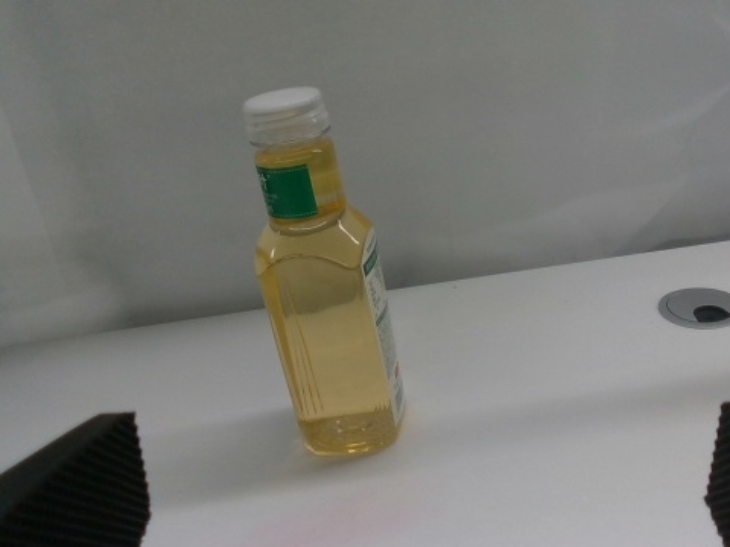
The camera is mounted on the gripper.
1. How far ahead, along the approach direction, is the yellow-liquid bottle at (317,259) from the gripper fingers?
21.3 cm
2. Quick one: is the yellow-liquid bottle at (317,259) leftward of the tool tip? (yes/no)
Yes
